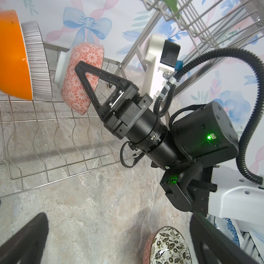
how far to the striped bowl at pixel 37,59 from gripper tips in each direction 11.4 centimetres left, 8.3 centimetres up and 16.9 centimetres forward, relative to the hand.
Which way is the coral bowl at pixel 73,91 from the hand, and how far along each of the hand's axes? Move the gripper 6.9 centimetres left, 4.3 centimetres up and 16.5 centimetres forward.
How far from the tips of my gripper is the orange bowl at pixel 2,57? It's 22.7 centimetres.
